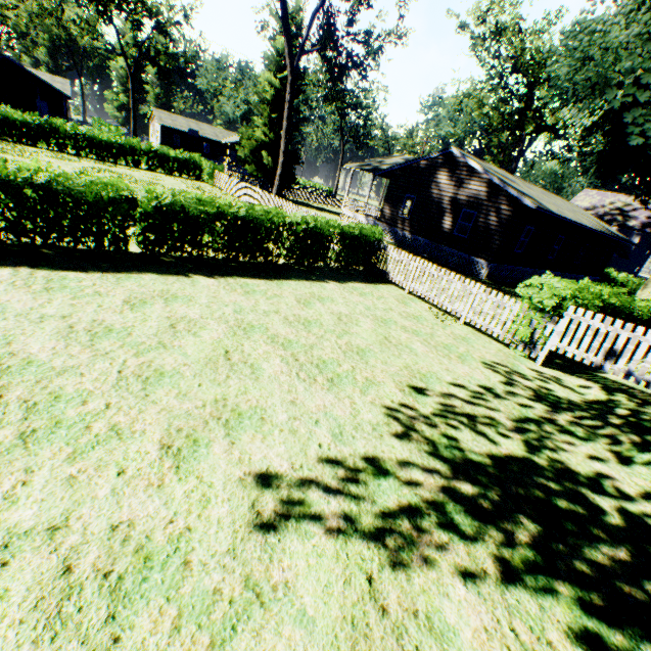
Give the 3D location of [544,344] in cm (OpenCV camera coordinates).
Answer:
(588, 52, 880)

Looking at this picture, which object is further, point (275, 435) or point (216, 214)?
point (216, 214)

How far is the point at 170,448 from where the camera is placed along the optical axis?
3726 millimetres

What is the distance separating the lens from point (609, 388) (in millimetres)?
7988

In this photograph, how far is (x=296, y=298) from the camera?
9.06 m

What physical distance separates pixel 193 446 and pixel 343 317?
18.1ft

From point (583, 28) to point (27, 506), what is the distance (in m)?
30.5

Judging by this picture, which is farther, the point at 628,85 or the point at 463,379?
the point at 628,85

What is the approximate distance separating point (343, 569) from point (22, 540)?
268cm

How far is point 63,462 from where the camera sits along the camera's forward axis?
3270 mm

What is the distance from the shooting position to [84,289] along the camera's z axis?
6.56 meters

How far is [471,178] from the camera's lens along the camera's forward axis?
19.9m

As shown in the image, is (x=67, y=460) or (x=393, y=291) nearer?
(x=67, y=460)

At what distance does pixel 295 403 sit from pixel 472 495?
2666mm

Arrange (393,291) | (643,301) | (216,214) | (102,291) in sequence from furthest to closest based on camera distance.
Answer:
(643,301), (393,291), (216,214), (102,291)

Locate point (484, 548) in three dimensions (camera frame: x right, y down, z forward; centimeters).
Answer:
(174, 243, 356)

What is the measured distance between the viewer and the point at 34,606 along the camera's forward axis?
2.29 m

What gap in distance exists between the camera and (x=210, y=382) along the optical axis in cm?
493

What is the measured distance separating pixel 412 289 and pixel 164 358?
9.30 meters

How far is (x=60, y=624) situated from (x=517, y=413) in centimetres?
693

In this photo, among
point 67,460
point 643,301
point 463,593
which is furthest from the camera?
point 643,301

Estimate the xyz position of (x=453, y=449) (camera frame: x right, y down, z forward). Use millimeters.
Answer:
(1927, 1864, 4930)

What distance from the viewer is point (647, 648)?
9.98 ft
